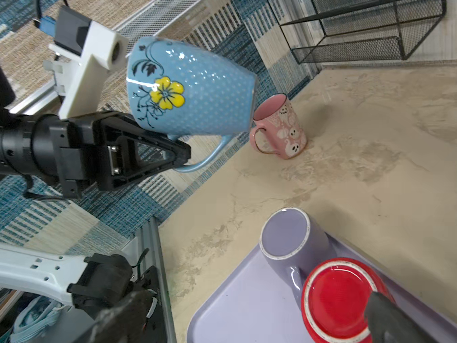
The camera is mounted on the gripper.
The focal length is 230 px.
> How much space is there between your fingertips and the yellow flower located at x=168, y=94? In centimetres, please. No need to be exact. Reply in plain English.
From the end effector fingertips to the yellow flower located at x=168, y=94 it is 17cm.
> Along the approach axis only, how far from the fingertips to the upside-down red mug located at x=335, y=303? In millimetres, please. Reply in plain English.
Depth-wise, along the approach, the upside-down red mug located at x=335, y=303 lies in front of the fingers by 78mm.
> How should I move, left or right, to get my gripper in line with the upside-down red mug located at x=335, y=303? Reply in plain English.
From the hand's current position, the upside-down red mug located at x=335, y=303 is to the right.
